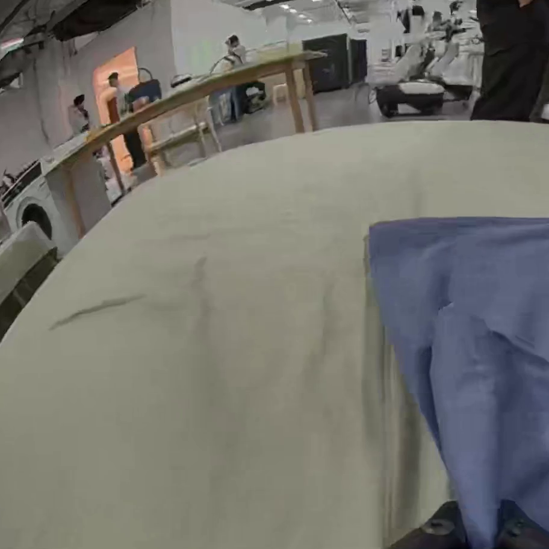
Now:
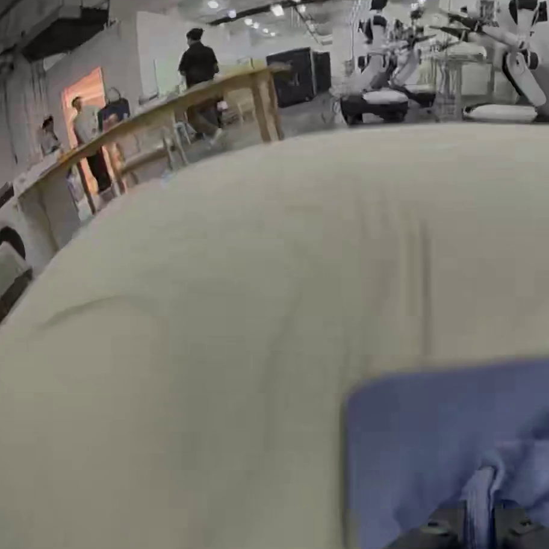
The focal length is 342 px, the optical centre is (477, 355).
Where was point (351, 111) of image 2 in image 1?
[387, 100]
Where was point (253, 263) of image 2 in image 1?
[279, 266]
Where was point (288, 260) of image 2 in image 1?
[316, 266]
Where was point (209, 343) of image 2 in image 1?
[230, 353]
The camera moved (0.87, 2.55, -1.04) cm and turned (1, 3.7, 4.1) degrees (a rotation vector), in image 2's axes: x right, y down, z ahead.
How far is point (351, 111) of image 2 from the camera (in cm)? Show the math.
Match in image 1: (387, 100)
Lens distortion: too large to triangulate
Depth: about 277.6 cm
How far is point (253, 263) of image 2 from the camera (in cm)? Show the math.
Match in image 1: (279, 266)
Lens distortion: too large to triangulate
Depth: about 29.1 cm
